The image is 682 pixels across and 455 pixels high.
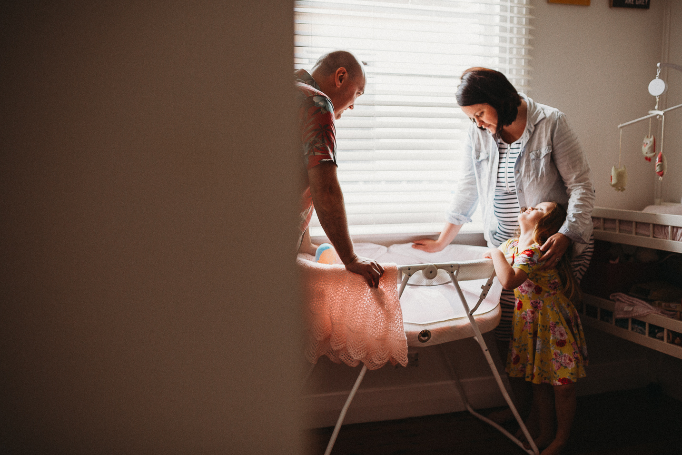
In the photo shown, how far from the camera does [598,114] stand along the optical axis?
205 centimetres

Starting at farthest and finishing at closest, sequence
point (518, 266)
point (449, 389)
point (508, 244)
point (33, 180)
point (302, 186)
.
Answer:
point (449, 389)
point (508, 244)
point (518, 266)
point (302, 186)
point (33, 180)

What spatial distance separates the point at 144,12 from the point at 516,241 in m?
1.53

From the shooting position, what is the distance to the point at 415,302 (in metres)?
1.42

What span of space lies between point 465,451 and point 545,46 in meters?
1.88

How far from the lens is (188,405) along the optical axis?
0.33 meters

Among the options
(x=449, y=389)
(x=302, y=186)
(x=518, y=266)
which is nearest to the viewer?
(x=302, y=186)

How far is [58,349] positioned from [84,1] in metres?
0.26

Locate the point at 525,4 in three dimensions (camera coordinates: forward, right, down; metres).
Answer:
(1.91, 0.87, -1.05)

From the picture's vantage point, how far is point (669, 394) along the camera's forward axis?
1964mm

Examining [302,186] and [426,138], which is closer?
[302,186]

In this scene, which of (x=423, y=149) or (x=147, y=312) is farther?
(x=423, y=149)

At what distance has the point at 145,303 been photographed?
321 mm

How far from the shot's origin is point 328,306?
115 cm

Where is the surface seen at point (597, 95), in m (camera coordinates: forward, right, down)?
(2.04, 1.30, -0.67)

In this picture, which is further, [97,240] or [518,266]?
[518,266]

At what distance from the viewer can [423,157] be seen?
74.6 inches

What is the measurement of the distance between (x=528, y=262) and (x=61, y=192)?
53.2 inches

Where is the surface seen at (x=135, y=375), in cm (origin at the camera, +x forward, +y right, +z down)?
(32, -16, 12)

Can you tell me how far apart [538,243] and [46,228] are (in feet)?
4.92

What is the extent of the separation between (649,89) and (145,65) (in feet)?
7.10

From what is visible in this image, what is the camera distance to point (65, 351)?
314 millimetres

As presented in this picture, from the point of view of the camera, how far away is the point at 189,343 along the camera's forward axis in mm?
327
